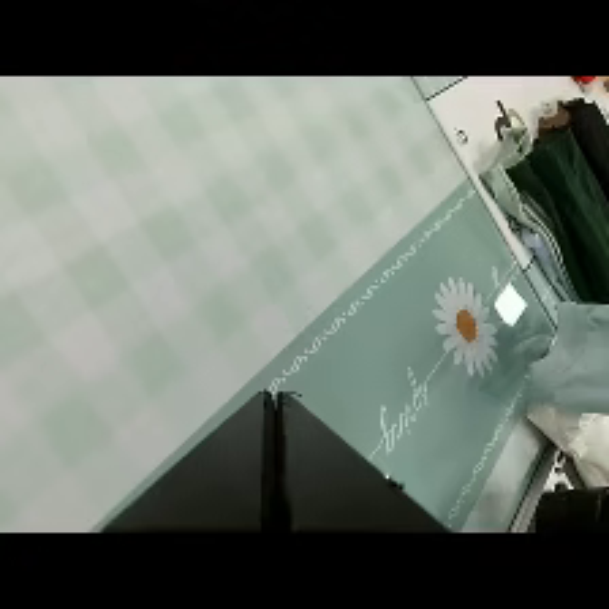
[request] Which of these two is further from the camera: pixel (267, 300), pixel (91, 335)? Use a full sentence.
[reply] Between pixel (267, 300) and pixel (91, 335), the more distant from the lens is pixel (267, 300).
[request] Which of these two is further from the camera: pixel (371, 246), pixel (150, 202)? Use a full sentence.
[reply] Between pixel (371, 246) and pixel (150, 202), the more distant from the lens is pixel (371, 246).
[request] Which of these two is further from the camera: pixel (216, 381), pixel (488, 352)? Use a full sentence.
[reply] Between pixel (216, 381) and pixel (488, 352), the more distant from the lens is pixel (488, 352).
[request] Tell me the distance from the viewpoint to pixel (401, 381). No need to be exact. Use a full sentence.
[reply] Pixel (401, 381) sits 0.66 m from the camera.
